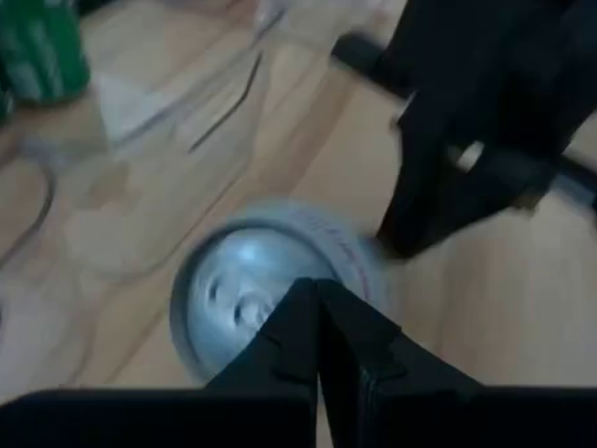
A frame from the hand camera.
- measured depth of the point at x=135, y=79: 351 mm
- the point at x=139, y=105 distance to camera: 329 mm
- relative depth the point at x=13, y=88 wrt the point at x=425, y=319: 47 mm
- viewer distance to the point at x=220, y=251: 134 mm
- depth of the point at x=387, y=251: 222 mm
- the point at x=315, y=114 depth from viewpoint: 352 mm
